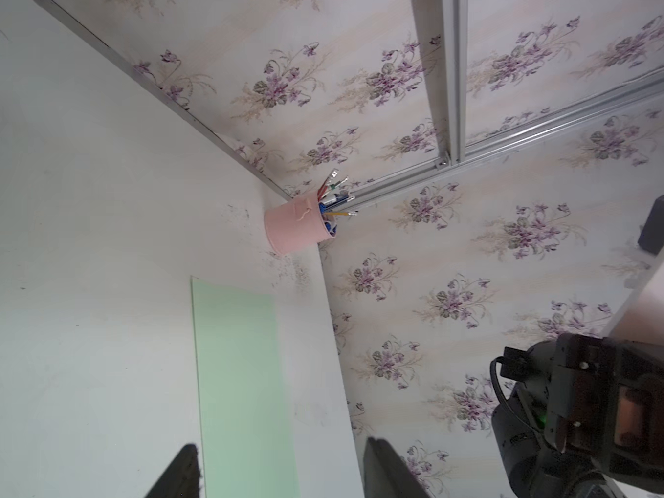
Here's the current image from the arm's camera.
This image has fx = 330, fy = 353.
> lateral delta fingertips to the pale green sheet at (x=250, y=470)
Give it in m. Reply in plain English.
Measured sideways from the fingers, the position of the pale green sheet is 0.050 m left.
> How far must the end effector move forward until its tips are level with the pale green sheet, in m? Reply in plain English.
The remaining forward travel before the fingers are even with the pale green sheet is 0.207 m.
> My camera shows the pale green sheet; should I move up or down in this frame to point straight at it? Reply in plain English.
In the camera picture, the jaws need to travel toward the pale green sheet by going down.
